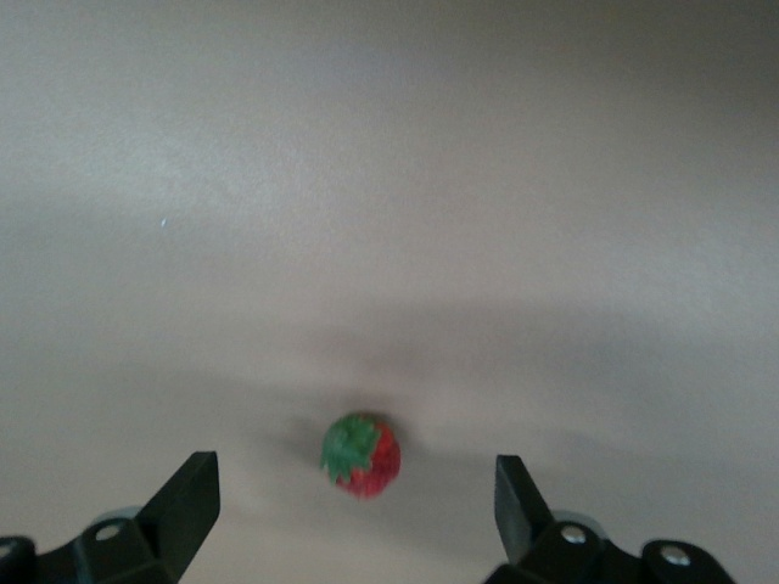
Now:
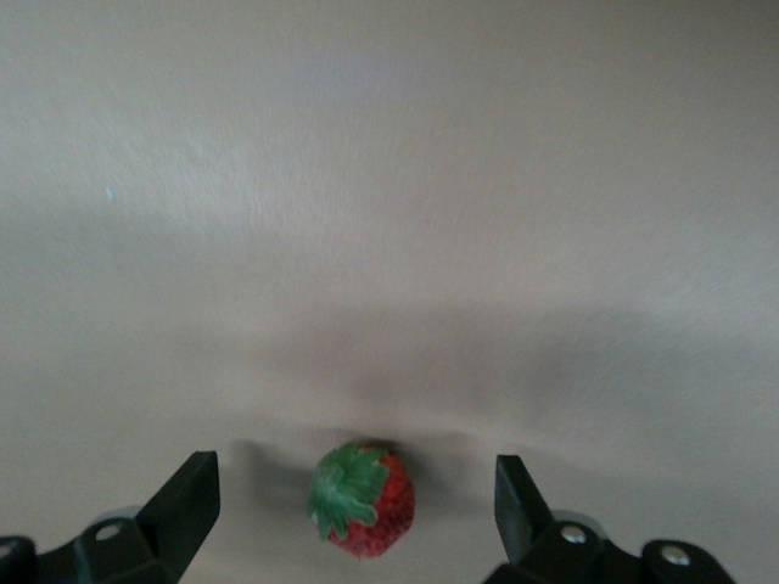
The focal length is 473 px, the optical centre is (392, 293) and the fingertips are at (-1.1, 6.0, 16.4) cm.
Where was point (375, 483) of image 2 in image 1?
[371, 443]
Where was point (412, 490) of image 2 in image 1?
[398, 449]
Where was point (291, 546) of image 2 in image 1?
[305, 489]
